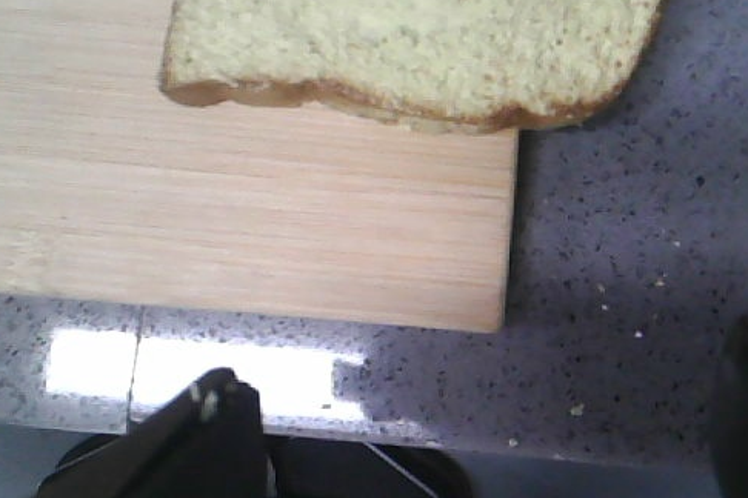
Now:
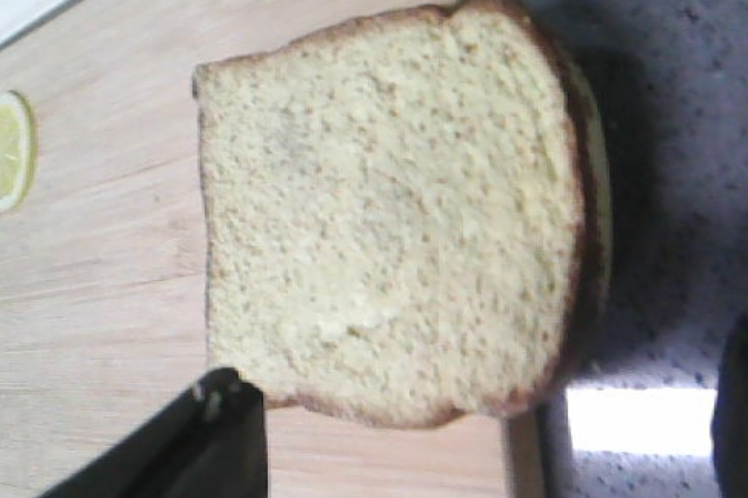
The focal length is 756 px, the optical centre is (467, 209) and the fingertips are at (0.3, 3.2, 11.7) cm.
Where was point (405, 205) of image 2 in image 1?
out of view
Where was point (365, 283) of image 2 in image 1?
out of view
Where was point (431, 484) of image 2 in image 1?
[426, 191]
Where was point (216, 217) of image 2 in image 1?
out of view
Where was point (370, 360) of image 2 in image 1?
[428, 58]
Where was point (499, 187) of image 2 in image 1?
out of view
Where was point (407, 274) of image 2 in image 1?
out of view
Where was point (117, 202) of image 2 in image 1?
out of view
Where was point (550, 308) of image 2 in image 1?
[627, 43]
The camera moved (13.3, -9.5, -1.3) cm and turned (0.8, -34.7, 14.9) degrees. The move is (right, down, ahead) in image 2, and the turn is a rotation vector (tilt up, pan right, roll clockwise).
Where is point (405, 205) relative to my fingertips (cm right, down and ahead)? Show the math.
Match in image 1: out of view, so can't triangulate
Estimated depth ≈ 20.1 cm
Right of the camera = (x - centre x) × depth / focal length = (405 - 467) × 20.1 / 756 = -1.6 cm
Down from the camera = (y - centre y) × depth / focal length = (205 - 209) × 20.1 / 756 = -0.1 cm
From the fingertips = (right, down, depth) - fingertips = (-1.6, -0.1, 20.1) - (0.3, 3.2, 11.7) = (-1.9, -3.3, 8.4) cm
Would closing now pinch that exact spot? no
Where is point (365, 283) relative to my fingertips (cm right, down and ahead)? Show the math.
Match in image 1: out of view, so can't triangulate
Estimated depth ≈ 20.9 cm
Right of the camera = (x - centre x) × depth / focal length = (365 - 467) × 20.9 / 756 = -2.8 cm
Down from the camera = (y - centre y) × depth / focal length = (283 - 209) × 20.9 / 756 = 2.0 cm
From the fingertips = (right, down, depth) - fingertips = (-2.8, 2.0, 20.9) - (0.3, 3.2, 11.7) = (-3.1, -1.2, 9.2) cm
Would closing now pinch that exact spot? no
